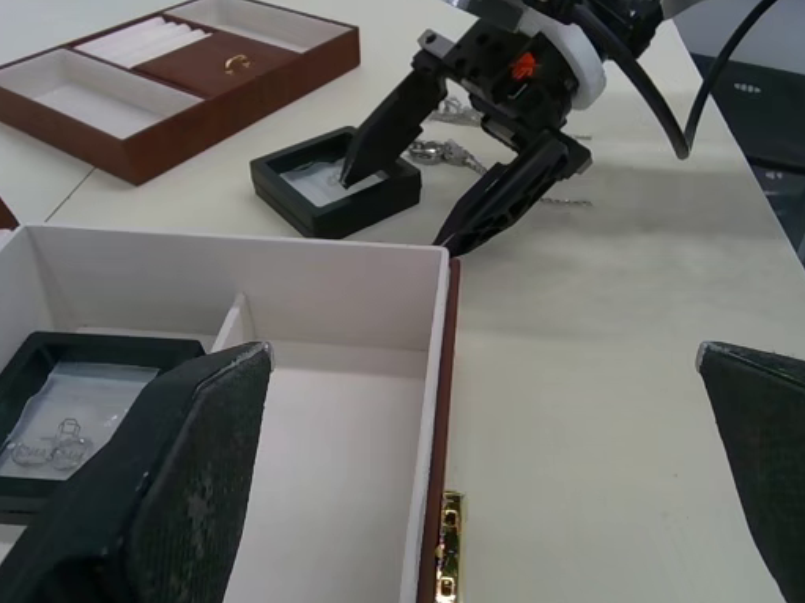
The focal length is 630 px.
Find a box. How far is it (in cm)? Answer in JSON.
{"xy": [136, 96], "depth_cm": 41.4}
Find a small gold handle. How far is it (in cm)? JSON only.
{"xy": [448, 558], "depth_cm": 15.5}
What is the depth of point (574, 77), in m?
0.27
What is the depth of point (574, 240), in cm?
31.8
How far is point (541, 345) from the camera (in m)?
0.26
